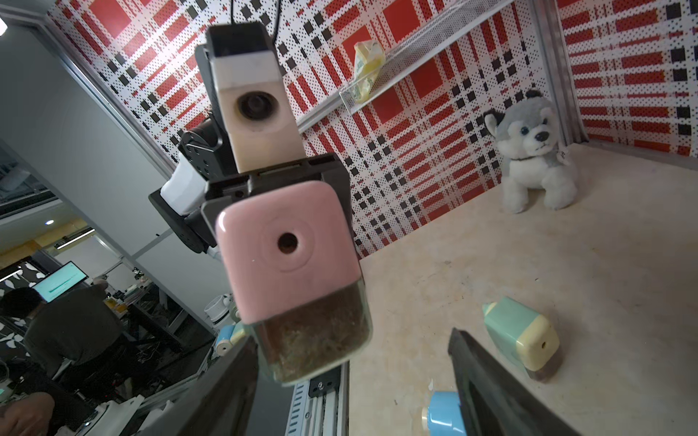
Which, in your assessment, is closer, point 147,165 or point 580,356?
point 580,356

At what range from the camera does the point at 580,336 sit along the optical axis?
1.107ft

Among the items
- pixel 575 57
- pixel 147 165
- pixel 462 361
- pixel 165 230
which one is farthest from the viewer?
pixel 165 230

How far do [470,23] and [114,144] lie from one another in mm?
1008

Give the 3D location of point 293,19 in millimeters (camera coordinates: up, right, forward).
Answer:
(436, -140, 585)

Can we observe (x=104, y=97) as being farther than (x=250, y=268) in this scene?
Yes

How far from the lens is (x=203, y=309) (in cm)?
99.2

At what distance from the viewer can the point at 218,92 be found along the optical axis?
0.116 metres

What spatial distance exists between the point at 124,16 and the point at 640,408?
1.103 m

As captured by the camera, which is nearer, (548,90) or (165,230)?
(548,90)

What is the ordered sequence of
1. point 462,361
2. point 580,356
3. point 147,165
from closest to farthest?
point 462,361 → point 580,356 → point 147,165

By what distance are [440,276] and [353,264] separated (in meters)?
0.513

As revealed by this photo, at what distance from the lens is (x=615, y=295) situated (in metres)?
0.350

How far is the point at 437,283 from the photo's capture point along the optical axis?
1.795 ft

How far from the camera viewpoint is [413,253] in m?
0.674

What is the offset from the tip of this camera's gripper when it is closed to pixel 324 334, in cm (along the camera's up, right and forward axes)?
(0.5, -1.1, 0.5)

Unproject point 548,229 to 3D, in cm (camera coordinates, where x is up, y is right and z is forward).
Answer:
(-2.8, 40.0, 49.7)

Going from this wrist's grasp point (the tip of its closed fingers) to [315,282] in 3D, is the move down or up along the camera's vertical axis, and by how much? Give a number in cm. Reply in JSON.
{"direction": "up", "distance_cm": 2.6}

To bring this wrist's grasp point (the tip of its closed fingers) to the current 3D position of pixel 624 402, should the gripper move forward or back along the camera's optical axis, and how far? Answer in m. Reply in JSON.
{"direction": "forward", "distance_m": 0.177}

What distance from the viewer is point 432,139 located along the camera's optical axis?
0.703 metres

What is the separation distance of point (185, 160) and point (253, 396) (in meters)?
0.323

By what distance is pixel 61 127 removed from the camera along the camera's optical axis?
0.699 metres

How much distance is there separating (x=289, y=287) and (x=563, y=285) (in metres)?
0.488

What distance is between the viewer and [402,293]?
0.583 m

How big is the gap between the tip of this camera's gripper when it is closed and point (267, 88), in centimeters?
11.9

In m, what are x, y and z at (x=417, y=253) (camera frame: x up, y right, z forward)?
(-0.098, 0.181, 0.668)

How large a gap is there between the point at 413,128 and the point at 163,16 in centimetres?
66.4
